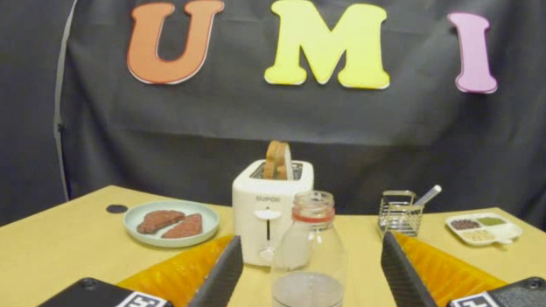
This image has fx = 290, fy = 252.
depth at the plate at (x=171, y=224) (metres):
0.562
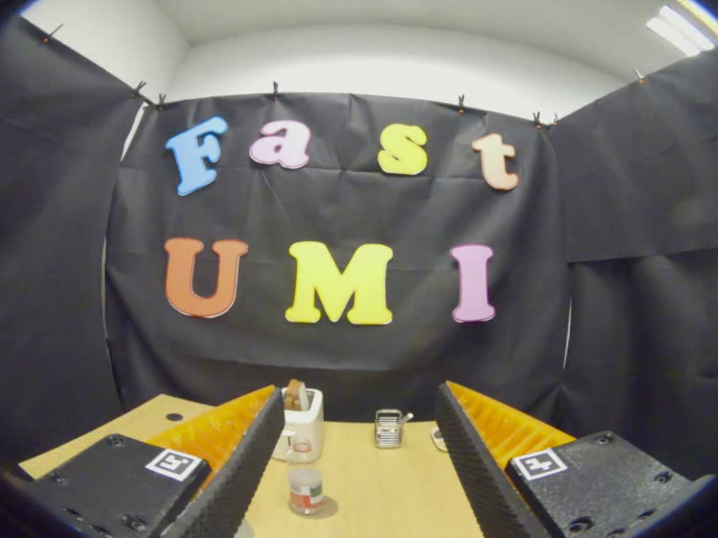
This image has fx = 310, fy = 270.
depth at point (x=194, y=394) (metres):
0.937
